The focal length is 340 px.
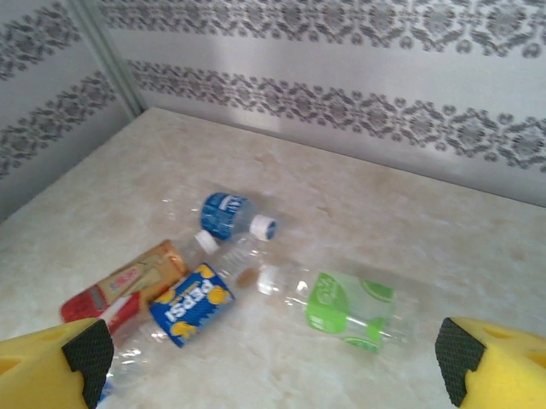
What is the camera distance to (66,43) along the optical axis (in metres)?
0.64

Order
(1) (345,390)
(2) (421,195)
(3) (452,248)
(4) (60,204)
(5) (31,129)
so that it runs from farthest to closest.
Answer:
(5) (31,129) → (4) (60,204) → (2) (421,195) → (3) (452,248) → (1) (345,390)

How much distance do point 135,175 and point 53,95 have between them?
0.25m

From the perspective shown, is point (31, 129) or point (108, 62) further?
point (108, 62)

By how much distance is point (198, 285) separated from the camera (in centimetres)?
35.3

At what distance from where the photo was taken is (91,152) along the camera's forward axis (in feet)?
2.46

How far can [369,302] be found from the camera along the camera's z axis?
1.014 feet

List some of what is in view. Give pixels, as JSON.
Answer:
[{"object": "clear green-labelled plastic bottle", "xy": [341, 311]}]

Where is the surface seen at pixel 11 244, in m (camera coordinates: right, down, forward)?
(-0.430, 0.059, 0.545)

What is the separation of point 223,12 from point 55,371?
1.727 ft

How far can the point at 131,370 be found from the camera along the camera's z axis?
358mm

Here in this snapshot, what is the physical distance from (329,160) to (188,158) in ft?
0.83

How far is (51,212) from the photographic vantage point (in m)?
0.58

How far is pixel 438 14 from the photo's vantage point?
1.123 ft

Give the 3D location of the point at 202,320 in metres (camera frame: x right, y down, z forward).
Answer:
(-0.074, 0.118, 0.351)

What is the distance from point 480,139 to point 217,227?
1.122 ft

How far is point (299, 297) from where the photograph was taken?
1.139 feet
